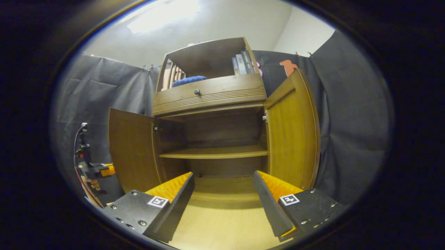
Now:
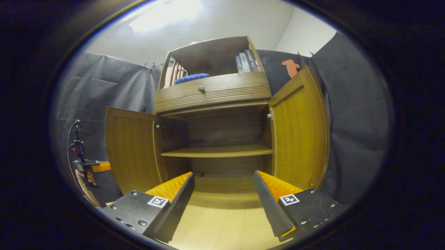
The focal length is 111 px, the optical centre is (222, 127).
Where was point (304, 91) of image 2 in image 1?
[295, 93]
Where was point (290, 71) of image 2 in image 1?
[287, 71]
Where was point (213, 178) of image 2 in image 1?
[212, 179]
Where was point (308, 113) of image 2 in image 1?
[300, 115]
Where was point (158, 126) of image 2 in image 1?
[156, 128]
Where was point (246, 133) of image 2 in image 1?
[243, 134]
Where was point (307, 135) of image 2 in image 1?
[298, 137]
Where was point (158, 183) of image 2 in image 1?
[158, 183]
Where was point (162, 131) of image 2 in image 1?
[160, 133]
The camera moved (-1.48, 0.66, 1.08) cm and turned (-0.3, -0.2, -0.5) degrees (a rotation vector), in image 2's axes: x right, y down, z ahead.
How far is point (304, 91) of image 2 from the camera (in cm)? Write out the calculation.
Match in image 1: (295, 93)
Lens distortion: too large to triangulate
Estimated depth ≈ 17.0 cm
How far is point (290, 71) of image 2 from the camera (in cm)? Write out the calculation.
Match in image 1: (287, 71)
Lens distortion: too large to triangulate
Estimated depth ≈ 79.0 cm
